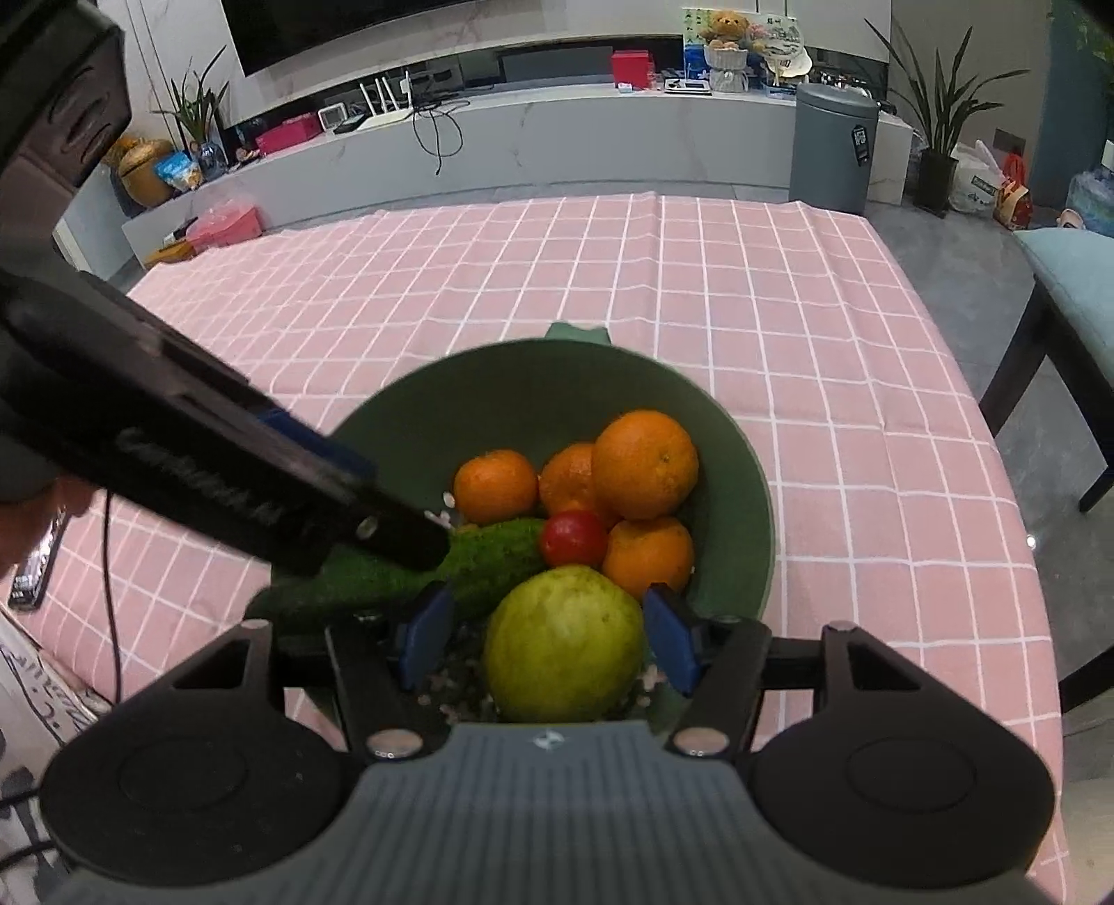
> Would the grey bin at <837, 120> be in the half of this photo touching the neighbouring image if the neighbour went on the left?
no
> With col = 1 - int(2 * x / width), which index would the grey bin at <837, 120> get, column 0 or column 1?
column 0
